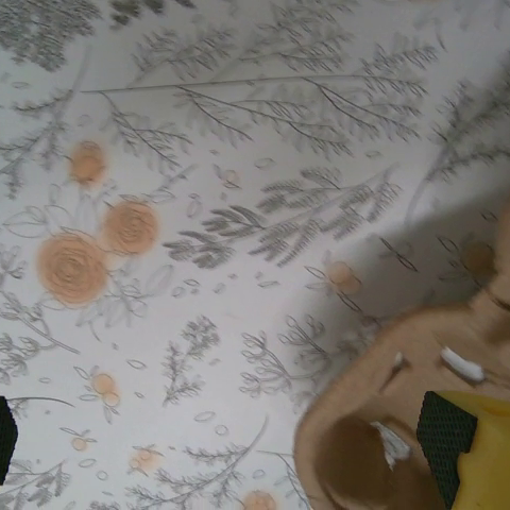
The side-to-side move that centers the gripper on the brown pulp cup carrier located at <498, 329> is 0.101 m to the right.
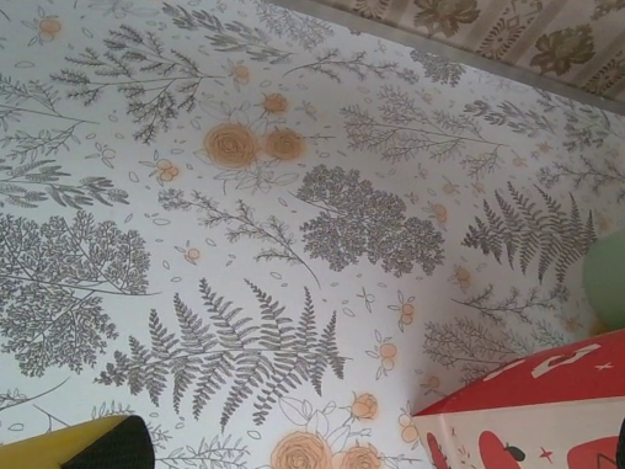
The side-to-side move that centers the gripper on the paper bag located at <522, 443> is 0.068 m to the right.
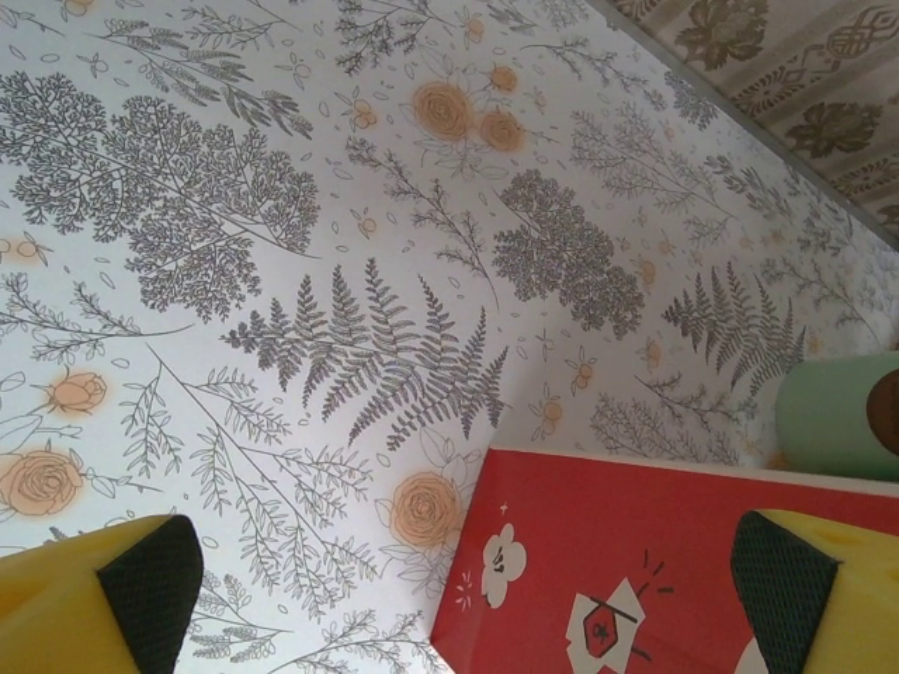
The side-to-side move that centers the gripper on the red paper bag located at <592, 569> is 0.049 m to the right.
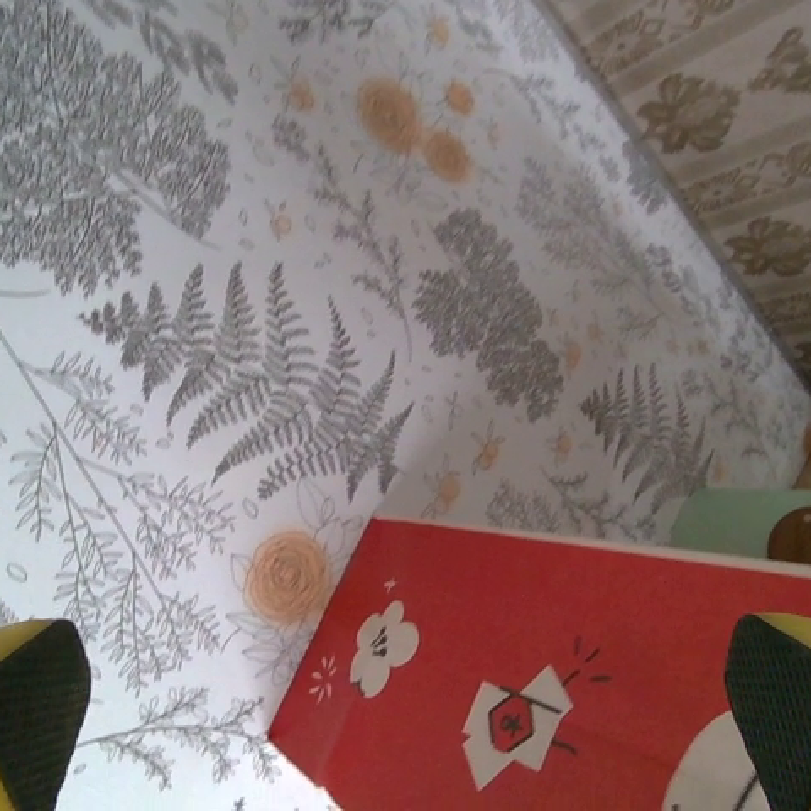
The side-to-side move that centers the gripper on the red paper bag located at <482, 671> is 0.027 m to the right.
